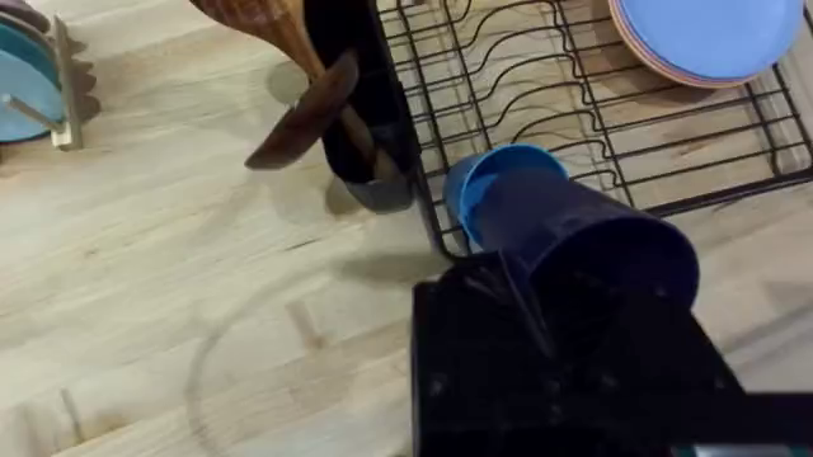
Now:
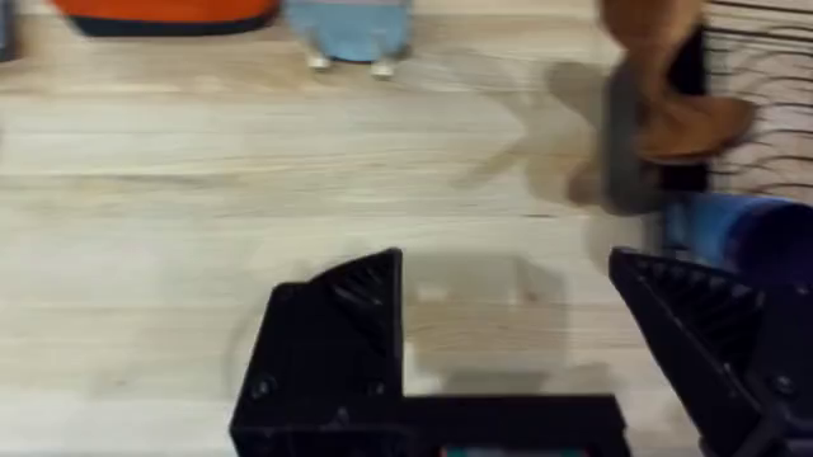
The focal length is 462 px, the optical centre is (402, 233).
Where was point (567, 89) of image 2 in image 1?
[295, 91]
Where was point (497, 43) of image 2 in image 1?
[201, 65]
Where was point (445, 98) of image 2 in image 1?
[155, 146]
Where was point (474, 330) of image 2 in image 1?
[264, 406]
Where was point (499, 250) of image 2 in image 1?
[268, 300]
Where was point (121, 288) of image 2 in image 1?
out of view
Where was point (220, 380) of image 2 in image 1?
out of view
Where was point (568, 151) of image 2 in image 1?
[316, 160]
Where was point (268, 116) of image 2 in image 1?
out of view
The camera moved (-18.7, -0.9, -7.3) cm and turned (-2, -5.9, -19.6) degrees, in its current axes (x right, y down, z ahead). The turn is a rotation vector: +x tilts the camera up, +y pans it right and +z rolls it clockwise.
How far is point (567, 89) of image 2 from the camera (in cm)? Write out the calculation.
Same point in image 1: (295, 91)
Lens distortion: small
With the camera's turn undone = (295, 91) rotated by (2, 5.9, 19.6) degrees = (398, 56)
Shift in x = 398 - 567 = -169 px
Pixels from centre = 398 - 402 = -4 px
Depth = (focal length * move right - pixels from centre * move ahead) / shift = (462 * (-18.7) - (-4) * (-7.3)) / (-169) = (-8639.4 - 29.2) / (-169) = -8668.6 / (-169) = 51.3 cm
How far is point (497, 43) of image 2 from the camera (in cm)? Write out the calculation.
Same point in image 1: (201, 65)
Lens distortion: small
With the camera's turn undone = (201, 65) rotated by (2, 5.9, 19.6) degrees = (320, 3)
Shift in x = 320 - 497 = -177 px
Pixels from centre = 320 - 402 = -82 px
Depth = (focal length * move right - pixels from centre * move ahead) / shift = (462 * (-18.7) - (-82) * (-7.3)) / (-177) = (-8639.4 - 598.6) / (-177) = -9238 / (-177) = 52.2 cm
